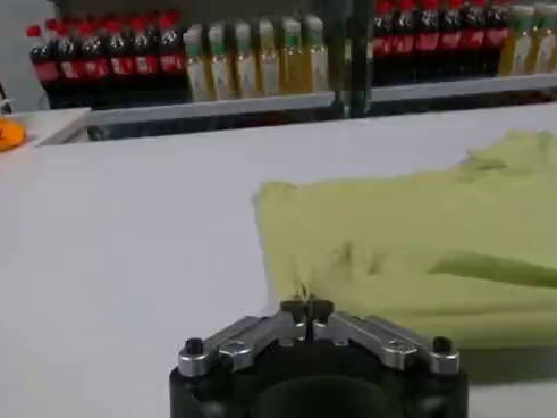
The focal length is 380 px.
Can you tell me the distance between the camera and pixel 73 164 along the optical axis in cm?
56.8

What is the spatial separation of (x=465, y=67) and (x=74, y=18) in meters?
1.276

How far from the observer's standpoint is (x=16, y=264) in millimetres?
348

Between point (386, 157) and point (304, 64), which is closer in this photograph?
point (386, 157)

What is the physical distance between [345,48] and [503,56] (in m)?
0.546

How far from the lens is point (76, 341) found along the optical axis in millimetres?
261

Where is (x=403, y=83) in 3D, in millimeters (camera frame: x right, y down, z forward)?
(387, -388, 1155)

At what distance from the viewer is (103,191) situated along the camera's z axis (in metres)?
0.477

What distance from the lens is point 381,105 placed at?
135.5 centimetres

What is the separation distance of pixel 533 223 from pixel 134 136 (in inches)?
50.44

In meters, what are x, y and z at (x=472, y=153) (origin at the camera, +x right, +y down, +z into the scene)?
(0.258, -0.073, 0.494)

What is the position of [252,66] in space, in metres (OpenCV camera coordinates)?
(-0.077, -0.421, 1.114)

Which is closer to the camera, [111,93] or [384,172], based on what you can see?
[384,172]

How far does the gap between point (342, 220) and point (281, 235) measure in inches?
2.47

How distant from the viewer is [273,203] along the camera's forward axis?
40.2cm

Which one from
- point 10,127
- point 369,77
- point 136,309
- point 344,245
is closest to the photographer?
point 136,309

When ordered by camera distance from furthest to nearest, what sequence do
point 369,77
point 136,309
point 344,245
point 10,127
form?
point 369,77 → point 10,127 → point 344,245 → point 136,309

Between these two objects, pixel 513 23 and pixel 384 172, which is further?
pixel 513 23

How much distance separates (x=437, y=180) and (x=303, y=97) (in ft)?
2.552

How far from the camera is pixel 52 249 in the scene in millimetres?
366

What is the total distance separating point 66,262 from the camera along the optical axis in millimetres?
345

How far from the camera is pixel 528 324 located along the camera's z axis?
0.698 feet

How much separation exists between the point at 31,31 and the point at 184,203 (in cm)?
97.9
